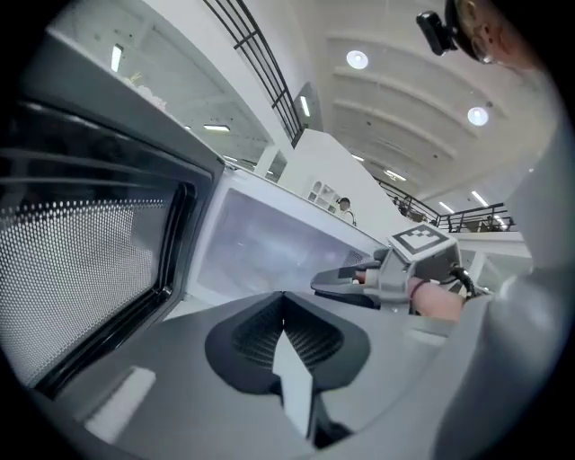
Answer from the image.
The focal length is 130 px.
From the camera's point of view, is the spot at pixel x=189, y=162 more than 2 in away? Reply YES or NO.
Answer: YES
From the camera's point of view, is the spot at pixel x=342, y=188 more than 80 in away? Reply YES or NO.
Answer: YES
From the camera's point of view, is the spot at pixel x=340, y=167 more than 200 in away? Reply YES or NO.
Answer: NO
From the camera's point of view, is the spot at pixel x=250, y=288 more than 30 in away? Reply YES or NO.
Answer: NO
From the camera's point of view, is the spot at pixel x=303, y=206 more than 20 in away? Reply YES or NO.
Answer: NO
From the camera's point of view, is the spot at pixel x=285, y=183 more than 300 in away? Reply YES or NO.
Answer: NO
